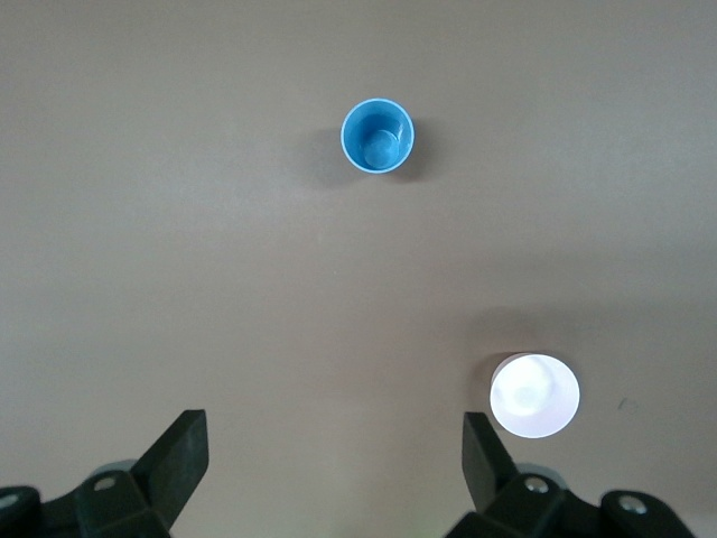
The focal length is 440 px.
Input: distance camera the white cup at (536, 396)
[centimeters]
Output: 60.8
Input: how far away is the surface at (676, 365) from the surface at (565, 421)
[centimeters]
Output: 17.5
Input: Of the surface at (539, 483) and the surface at (565, 421), which lies nearer to the camera?
Output: surface at (539, 483)
Input: Using depth, how far is the surface at (698, 362) from the white cup at (536, 396)? [centimeters]
Output: 22.8
Input: how far away is the surface at (445, 495) from the camera in this shot
[centimeters]
Output: 64.4
Input: Guess how far the surface at (676, 365) is from the lens. [centimeters]
Output: 60.0
